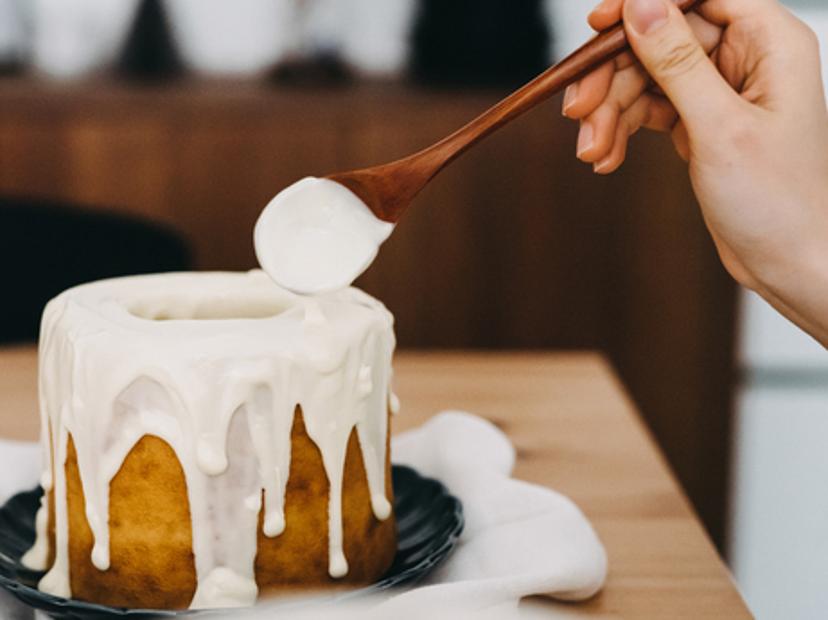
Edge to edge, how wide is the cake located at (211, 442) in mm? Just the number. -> 134
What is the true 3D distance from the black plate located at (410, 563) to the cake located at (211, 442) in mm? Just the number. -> 96
